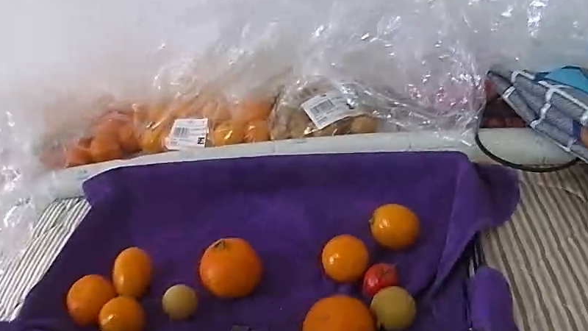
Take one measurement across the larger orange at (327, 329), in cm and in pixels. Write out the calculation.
Real size ≈ 4.2 cm
Edges: (301, 329), (375, 329)
Size in the image = 375 − 301 = 74 px
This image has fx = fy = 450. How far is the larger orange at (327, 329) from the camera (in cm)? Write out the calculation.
Distance from the camera = focal length × real size / size in the image = 450 × 4.2 / 74 = 25.5 cm
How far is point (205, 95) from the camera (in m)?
0.48
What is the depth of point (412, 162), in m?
0.37
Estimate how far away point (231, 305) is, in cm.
30.6
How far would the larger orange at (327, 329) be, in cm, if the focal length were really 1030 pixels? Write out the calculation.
Distance from the camera = focal length × real size / size in the image = 1030 × 4.2 / 74 = 58.5 cm
